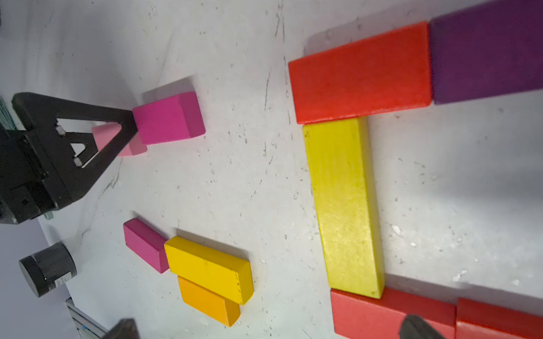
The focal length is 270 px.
The camera is separated from the long yellow block @ (344, 207) by 5.5in.
Of the point at (158, 221) and the red block @ (362, 72), the one nearer the lens is the red block @ (362, 72).
With the point at (493, 24) set to zero depth, the point at (109, 128) sits at 5.1in.
The distance separating the point at (158, 221) and the red block @ (362, 72) is roughly 9.2in.
Relative to the camera, the point at (152, 292) sits at a depth of 13.2in.
The scene depth at the point at (248, 309) is 9.3in.
